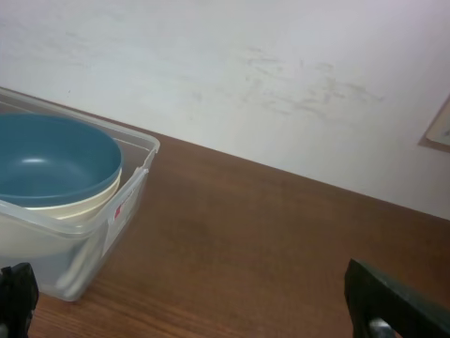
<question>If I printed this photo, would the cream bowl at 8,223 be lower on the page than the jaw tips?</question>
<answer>no</answer>
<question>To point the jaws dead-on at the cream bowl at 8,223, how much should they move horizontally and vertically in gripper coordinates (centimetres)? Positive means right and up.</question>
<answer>(-12.9, -5.9)</answer>
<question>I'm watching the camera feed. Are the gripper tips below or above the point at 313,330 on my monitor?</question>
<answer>above</answer>
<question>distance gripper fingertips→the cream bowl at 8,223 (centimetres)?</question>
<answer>18.2</answer>
